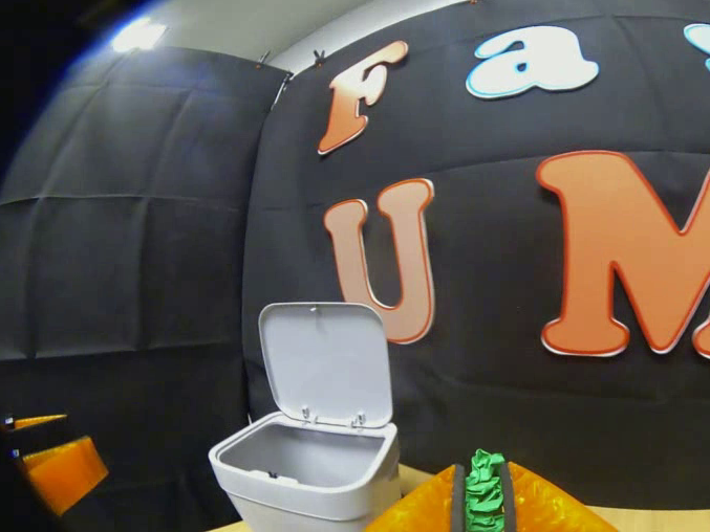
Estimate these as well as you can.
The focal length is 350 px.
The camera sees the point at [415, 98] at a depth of 601 millimeters.
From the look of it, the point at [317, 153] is 807 millimeters from the camera.
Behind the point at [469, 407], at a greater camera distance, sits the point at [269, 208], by 412 millimeters.
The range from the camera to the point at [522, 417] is 431 millimeters.
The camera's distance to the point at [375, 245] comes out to 620 millimeters.
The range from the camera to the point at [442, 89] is 560 millimeters.
